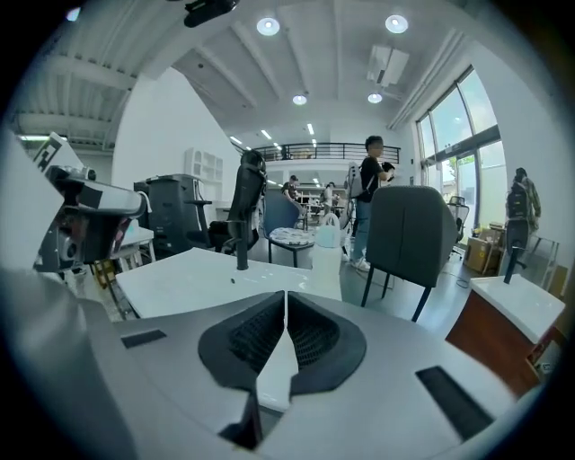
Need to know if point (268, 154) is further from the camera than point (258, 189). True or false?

True.

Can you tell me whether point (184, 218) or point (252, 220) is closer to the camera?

point (252, 220)

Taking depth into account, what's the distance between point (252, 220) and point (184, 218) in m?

0.90

